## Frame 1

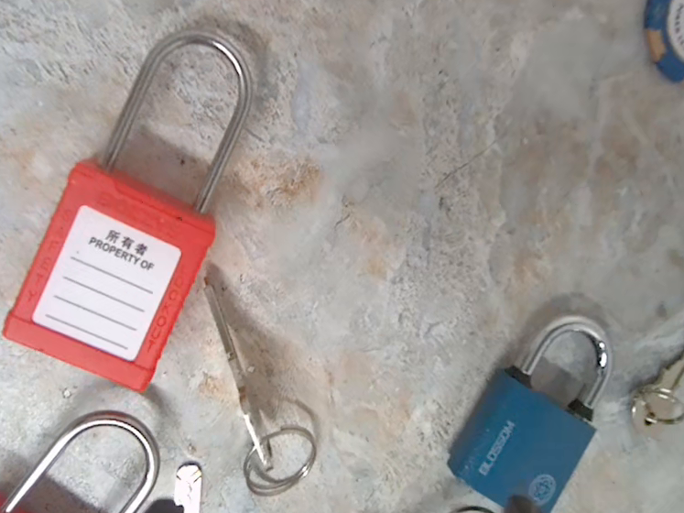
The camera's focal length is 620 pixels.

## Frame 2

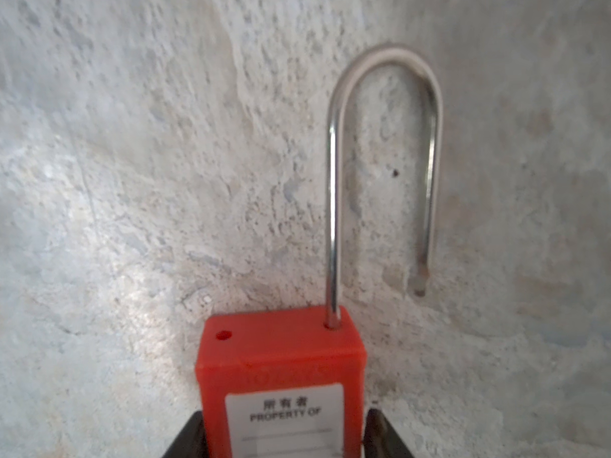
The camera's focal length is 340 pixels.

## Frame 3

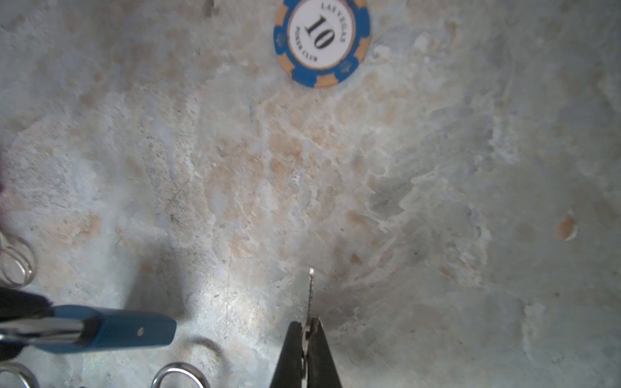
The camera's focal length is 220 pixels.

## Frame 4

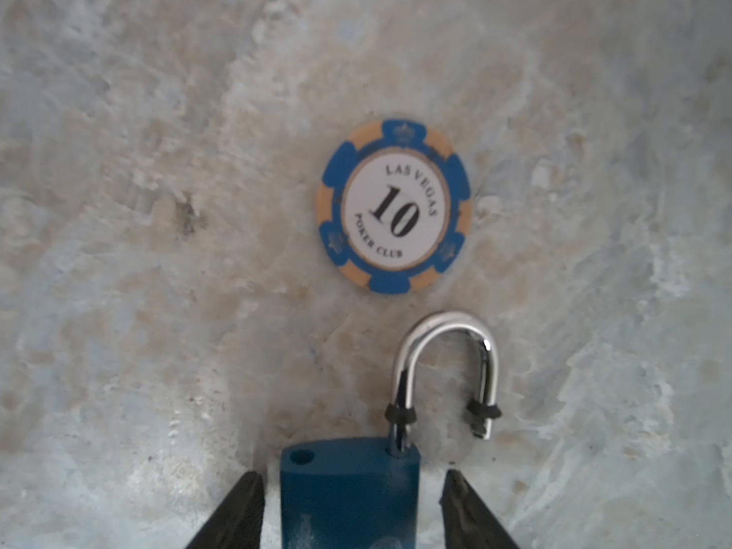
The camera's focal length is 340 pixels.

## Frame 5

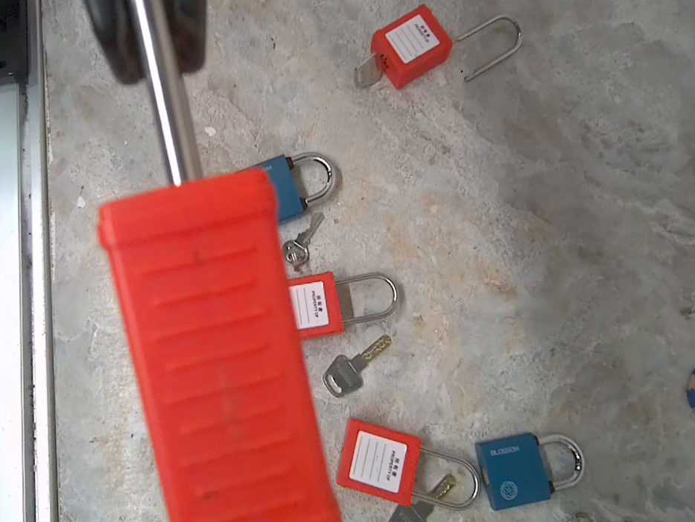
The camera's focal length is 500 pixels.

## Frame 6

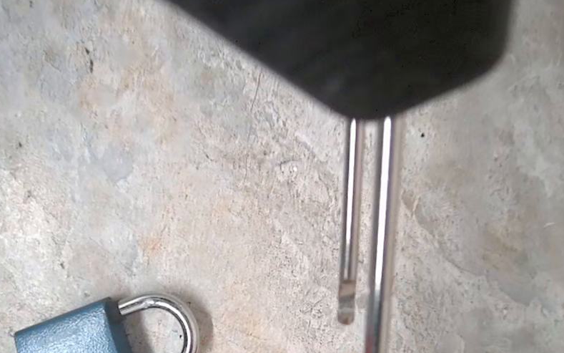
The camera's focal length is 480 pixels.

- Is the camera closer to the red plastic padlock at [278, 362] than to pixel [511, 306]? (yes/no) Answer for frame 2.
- Yes.
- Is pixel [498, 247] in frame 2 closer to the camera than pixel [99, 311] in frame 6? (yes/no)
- Yes.
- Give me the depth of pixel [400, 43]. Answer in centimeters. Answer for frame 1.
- 18.1 cm.
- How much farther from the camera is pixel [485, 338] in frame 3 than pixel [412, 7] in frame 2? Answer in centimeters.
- 2.1 cm.
